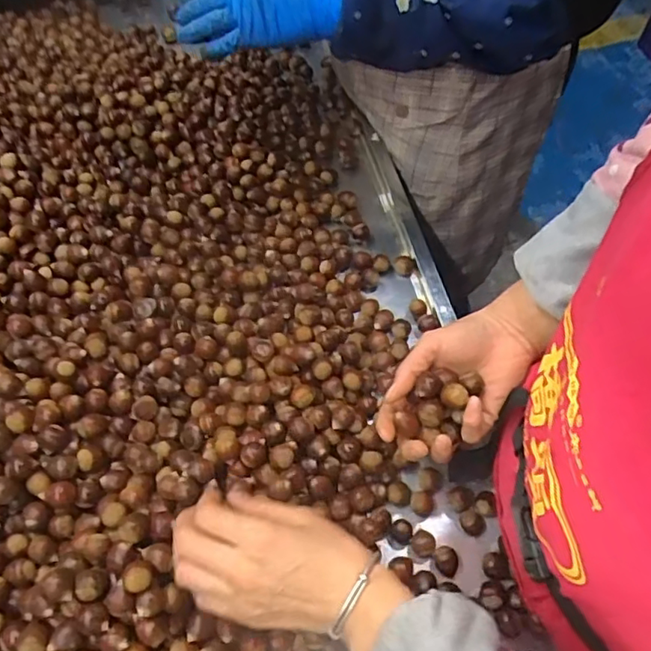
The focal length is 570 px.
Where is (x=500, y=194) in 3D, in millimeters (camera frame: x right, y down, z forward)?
(239, -179, 787)

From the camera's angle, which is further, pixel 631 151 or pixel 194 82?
pixel 194 82

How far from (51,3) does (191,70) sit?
0.864ft

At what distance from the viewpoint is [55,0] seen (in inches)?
34.55

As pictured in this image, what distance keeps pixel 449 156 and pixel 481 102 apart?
75mm

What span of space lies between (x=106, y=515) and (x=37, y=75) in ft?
2.04

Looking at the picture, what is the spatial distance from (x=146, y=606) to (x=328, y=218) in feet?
1.53

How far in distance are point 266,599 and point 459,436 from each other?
20.0cm

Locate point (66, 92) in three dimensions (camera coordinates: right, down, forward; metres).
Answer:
(-0.338, -0.305, 0.751)

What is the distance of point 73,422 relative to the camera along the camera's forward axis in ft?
1.75

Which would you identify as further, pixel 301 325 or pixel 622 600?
pixel 301 325

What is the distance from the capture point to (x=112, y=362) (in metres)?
0.57

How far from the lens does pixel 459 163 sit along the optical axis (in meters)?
0.71

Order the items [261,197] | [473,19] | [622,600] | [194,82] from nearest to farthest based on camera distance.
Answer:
1. [622,600]
2. [473,19]
3. [261,197]
4. [194,82]

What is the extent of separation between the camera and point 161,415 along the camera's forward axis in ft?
1.84

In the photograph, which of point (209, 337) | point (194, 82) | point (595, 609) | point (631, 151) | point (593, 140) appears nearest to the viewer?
point (595, 609)

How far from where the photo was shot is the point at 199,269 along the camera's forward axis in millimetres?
646

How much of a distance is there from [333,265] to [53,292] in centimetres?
30.7

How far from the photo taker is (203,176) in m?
0.71

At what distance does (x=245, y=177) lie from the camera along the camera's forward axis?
2.296 ft

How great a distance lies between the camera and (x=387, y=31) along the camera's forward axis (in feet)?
1.75

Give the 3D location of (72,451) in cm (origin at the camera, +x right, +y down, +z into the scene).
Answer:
(-22.4, 11.2, 51.0)

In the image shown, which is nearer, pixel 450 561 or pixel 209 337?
pixel 450 561
